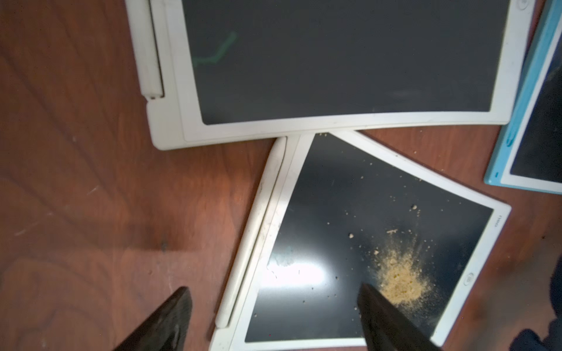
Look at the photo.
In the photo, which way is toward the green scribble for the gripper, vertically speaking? up
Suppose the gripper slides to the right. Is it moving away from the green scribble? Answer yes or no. yes
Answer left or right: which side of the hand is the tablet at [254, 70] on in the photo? left
